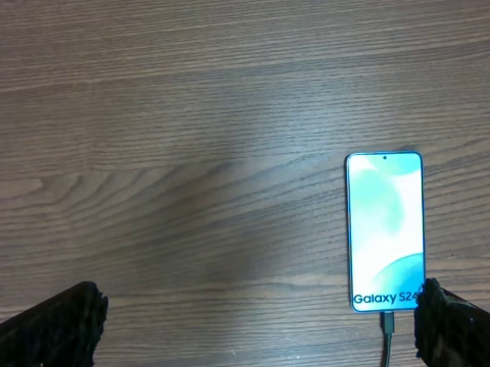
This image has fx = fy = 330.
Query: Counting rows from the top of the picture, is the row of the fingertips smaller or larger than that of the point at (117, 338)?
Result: smaller
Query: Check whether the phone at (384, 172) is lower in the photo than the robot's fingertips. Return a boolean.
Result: false
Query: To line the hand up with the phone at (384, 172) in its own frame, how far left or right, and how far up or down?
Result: 11.8 centimeters to the right and 6.1 centimeters down
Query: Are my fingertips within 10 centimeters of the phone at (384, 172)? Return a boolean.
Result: false
